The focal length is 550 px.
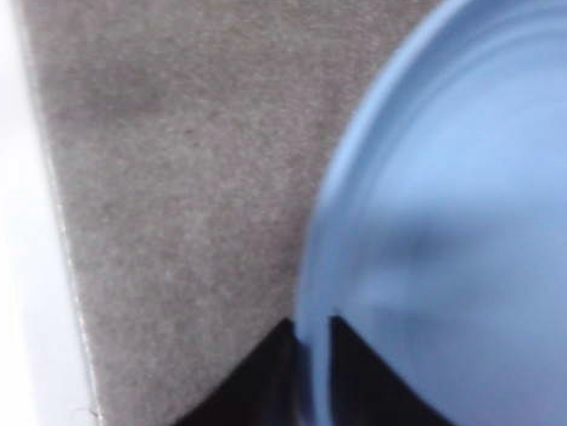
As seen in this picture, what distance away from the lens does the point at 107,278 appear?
14.8cm

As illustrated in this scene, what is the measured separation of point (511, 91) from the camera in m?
0.159

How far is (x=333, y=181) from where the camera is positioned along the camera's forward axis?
15.2 centimetres

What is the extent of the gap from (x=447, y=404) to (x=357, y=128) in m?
0.086

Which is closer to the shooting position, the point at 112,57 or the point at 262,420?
the point at 262,420

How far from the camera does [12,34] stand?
0.142 metres

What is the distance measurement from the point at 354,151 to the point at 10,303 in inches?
3.83

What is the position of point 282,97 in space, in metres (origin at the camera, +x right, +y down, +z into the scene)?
(0.000, -0.033, 0.155)

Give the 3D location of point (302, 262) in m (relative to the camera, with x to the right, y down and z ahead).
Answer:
(0.005, 0.014, 0.157)

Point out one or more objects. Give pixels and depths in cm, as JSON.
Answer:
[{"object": "blue plate", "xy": [520, 220], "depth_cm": 16.4}]

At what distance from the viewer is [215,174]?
0.501 feet

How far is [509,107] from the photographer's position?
0.524ft

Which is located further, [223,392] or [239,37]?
[239,37]

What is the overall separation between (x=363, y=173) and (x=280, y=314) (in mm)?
46

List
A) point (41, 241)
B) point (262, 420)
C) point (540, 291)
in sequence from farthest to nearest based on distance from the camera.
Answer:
point (540, 291)
point (41, 241)
point (262, 420)

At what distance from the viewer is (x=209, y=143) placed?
0.152 meters

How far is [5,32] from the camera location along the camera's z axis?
0.466ft
